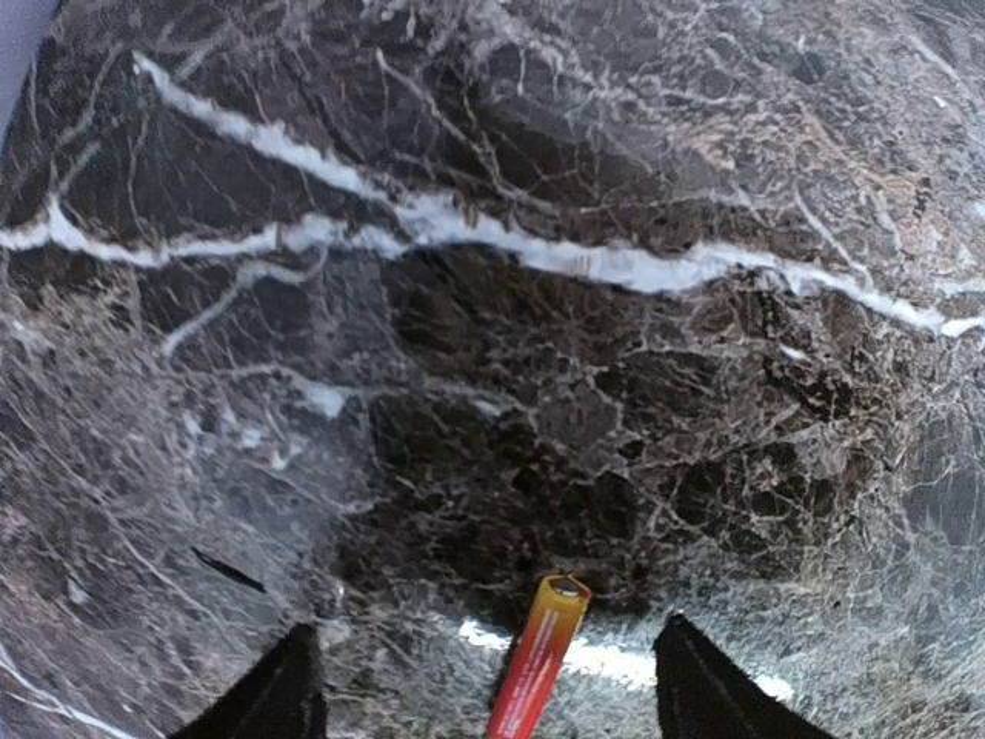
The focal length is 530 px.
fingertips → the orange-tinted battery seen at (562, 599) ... 0.7 in
